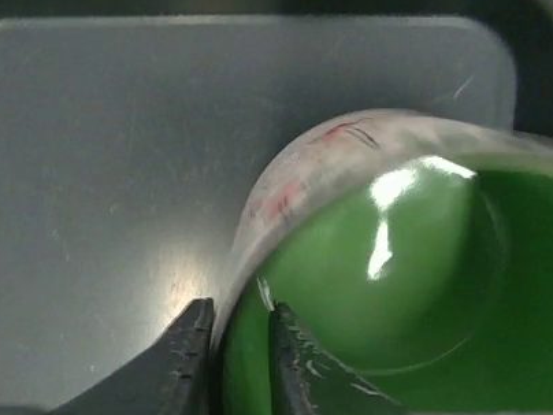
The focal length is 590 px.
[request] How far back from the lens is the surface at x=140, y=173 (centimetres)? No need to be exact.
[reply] It's about 23 centimetres away.
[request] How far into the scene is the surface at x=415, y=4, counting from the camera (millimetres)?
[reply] Roughly 211 millimetres from the viewpoint.
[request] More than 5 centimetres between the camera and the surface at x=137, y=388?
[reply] Yep.
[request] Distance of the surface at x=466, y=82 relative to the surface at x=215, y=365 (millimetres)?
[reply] Looks like 152 millimetres.
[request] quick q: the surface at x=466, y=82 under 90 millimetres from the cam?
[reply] Nope.
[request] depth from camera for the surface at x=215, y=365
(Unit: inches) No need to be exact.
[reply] It's 4 inches away.
